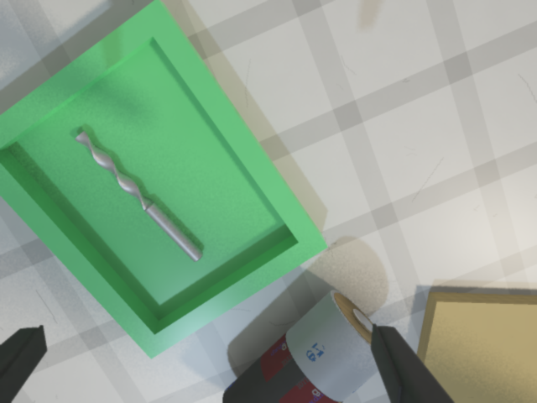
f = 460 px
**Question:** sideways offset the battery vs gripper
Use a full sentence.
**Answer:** The horizontal offset in the image from the tool tip to the battery is 2.9 centimeters right.

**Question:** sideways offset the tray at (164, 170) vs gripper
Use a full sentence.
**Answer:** The horizontal offset in the image from the tool tip to the tray is 2.3 centimeters left.

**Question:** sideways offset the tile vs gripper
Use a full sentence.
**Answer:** The horizontal offset in the image from the tool tip to the tile is 10.3 centimeters right.

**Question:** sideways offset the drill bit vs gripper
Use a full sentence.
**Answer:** The horizontal offset in the image from the tool tip to the drill bit is 3.0 centimeters left.

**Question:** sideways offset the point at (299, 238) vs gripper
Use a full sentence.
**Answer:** The horizontal offset in the image from the tool tip to the point at (299, 238) is 2.5 centimeters right.

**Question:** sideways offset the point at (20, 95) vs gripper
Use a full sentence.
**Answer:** The horizontal offset in the image from the tool tip to the point at (20, 95) is 7.1 centimeters left.

